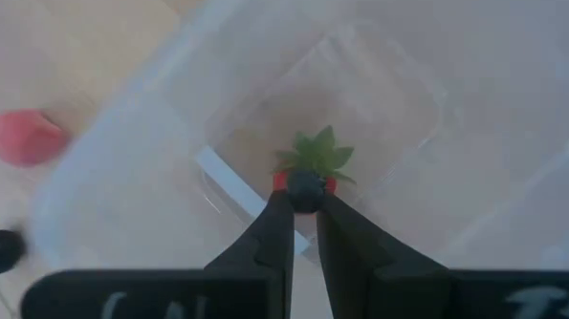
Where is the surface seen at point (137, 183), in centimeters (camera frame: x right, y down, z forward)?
(-8.6, 1.4, 17.9)

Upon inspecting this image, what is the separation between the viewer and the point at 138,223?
0.18m

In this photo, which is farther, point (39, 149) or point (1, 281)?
point (1, 281)

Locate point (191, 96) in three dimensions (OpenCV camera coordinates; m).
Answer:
(-0.051, -0.035, 0.170)

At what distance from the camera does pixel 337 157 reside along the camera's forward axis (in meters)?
0.17

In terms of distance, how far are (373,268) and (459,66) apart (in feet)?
0.48

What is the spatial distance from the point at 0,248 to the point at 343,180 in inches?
7.98

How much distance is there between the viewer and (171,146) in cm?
17.6

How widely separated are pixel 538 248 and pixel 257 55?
0.654 feet

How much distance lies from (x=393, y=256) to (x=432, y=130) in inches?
5.01

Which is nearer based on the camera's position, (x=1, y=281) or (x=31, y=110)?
(x=31, y=110)

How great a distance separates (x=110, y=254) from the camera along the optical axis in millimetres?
187

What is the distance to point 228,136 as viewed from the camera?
0.567 feet

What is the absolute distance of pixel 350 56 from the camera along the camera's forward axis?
16.4 centimetres

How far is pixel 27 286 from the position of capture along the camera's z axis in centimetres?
19.1

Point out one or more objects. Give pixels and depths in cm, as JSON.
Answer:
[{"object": "small dark berry", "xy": [307, 185], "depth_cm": 10.1}, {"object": "red strawberry", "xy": [316, 153], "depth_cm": 16.9}]

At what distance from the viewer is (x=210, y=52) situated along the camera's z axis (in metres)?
0.17
